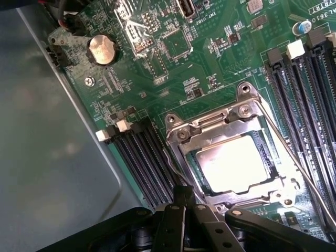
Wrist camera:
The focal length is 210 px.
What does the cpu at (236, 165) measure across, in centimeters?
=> approximately 4.2 centimeters
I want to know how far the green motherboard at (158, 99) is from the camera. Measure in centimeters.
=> approximately 15.4 centimeters
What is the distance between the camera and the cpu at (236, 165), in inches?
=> approximately 5.9 inches
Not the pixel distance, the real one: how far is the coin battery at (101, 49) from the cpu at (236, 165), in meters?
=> approximately 0.126 meters
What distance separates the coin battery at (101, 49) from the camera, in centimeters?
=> approximately 14.5 centimeters
